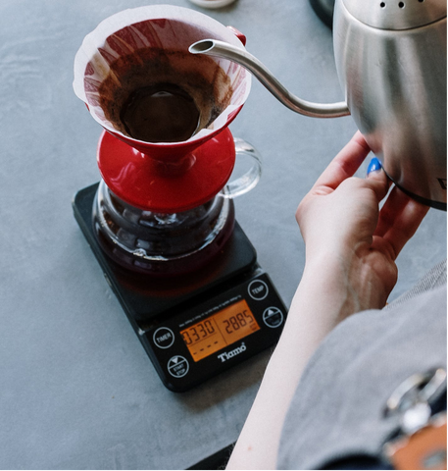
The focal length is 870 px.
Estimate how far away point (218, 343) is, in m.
0.66
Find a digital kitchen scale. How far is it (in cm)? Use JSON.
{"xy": [194, 307], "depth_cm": 66.8}
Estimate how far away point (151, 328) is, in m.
0.66
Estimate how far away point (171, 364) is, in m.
0.65
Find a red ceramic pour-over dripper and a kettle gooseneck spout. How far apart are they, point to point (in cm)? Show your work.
Red ceramic pour-over dripper: at (160, 160), depth ≈ 59.8 cm
Kettle gooseneck spout: at (267, 78), depth ≈ 54.2 cm
Offset across the image ≈ 8.4 cm
Depth offset = 59.8 − 54.2 = 5.6 cm
Straight-line distance = √(offset across the image² + depth offset²) = √(8.4² + 5.6²) = 10.1 cm
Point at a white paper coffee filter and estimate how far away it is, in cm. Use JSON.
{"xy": [158, 36], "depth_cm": 58.3}
